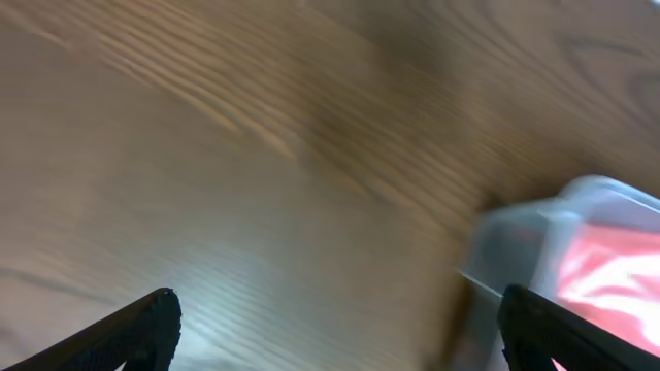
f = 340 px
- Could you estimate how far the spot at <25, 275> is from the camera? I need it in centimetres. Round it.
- about 28 centimetres
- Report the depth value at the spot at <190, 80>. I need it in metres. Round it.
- about 0.31 metres
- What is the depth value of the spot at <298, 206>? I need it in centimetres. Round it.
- about 31 centimetres
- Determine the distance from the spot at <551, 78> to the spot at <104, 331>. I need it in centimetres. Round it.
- about 43 centimetres
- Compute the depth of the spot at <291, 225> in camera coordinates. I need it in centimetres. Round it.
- about 31 centimetres
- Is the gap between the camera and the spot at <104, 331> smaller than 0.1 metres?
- yes
